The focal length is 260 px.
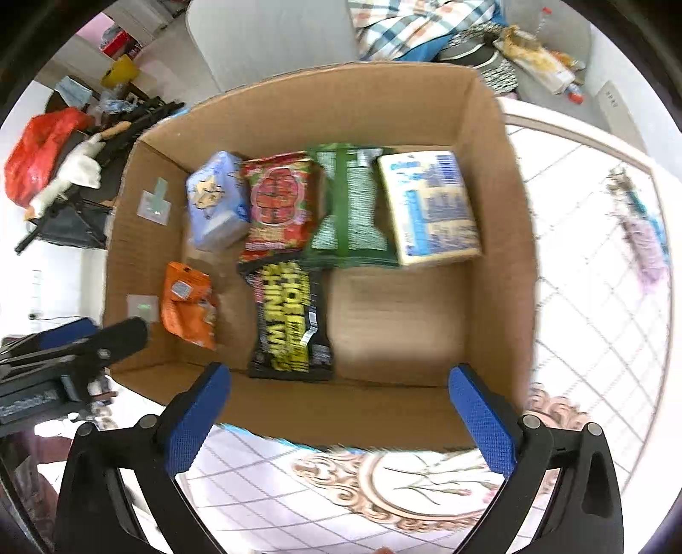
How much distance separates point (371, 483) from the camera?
0.233 metres

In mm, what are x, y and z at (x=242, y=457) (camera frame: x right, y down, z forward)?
(-120, 210, 263)

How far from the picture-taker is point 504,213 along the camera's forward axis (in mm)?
142

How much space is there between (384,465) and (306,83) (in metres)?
0.365

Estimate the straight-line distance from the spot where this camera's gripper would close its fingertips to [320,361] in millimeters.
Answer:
113

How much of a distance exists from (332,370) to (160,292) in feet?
0.694

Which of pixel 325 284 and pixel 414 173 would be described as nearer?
pixel 414 173

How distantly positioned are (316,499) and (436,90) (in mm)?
437

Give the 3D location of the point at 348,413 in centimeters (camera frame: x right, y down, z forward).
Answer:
(0.7, 8.5, 16.7)

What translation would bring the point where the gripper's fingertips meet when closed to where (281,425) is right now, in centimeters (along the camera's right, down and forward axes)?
(-3.6, 4.8, 1.6)

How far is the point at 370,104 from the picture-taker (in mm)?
181

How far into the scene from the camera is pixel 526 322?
11.8 centimetres

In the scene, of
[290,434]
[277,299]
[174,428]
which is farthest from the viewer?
[277,299]

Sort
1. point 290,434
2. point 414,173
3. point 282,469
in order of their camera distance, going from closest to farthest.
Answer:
point 290,434
point 414,173
point 282,469

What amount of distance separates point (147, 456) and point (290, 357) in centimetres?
18.6

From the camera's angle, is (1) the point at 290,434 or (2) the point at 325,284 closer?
(1) the point at 290,434

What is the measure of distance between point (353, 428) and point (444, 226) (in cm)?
15.2

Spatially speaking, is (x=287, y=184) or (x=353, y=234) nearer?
(x=353, y=234)

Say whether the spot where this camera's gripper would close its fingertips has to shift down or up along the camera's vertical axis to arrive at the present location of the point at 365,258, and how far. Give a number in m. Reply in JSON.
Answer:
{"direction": "up", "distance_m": 0.061}

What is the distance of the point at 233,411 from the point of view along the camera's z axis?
6.22 inches

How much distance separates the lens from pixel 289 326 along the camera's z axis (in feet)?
0.749

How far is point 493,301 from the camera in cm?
16.5

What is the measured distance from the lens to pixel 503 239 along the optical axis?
0.147 m

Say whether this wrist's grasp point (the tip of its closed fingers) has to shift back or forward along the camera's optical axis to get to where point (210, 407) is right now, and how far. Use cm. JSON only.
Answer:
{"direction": "back", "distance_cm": 4.2}

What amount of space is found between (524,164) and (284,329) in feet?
1.022

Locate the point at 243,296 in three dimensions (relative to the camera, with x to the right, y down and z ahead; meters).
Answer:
(-0.098, 0.007, 0.258)

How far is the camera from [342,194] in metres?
0.190
